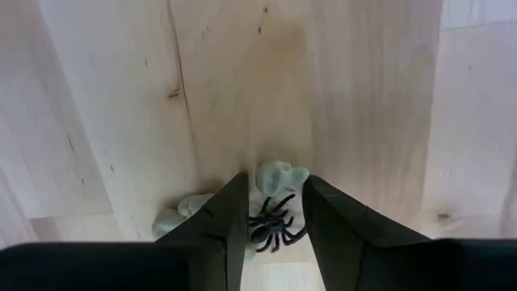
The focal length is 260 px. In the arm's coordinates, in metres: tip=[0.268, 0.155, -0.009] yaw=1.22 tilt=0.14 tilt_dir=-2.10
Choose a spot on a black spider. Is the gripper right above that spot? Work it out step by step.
Black spider: at (273, 226)
Where the gripper would land: (282, 187)
Gap right in the image ≈ -0.002 m
Gap up in the image ≈ -0.017 m
Image right, in the arm's axes = (cos(yaw), sin(yaw)) = (cos(1.22), sin(1.22)) = (0.344, 0.939)
Image up, in the arm's axes = (-sin(yaw), cos(yaw)) = (-0.939, 0.344)
Move = gap right · image right + gap up · image up = -0.002 · (0.344, 0.939) + (-0.017) · (-0.939, 0.344) = (0.015, -0.008) m
New position = tip + move = (0.268, 0.155) + (0.015, -0.008) = (0.283, 0.147) m
Distance to move = √(0.015² + (-0.008)²) = 0.017 m
Lined up (within 0.02 m)? 0.017 < 0.02, so yes
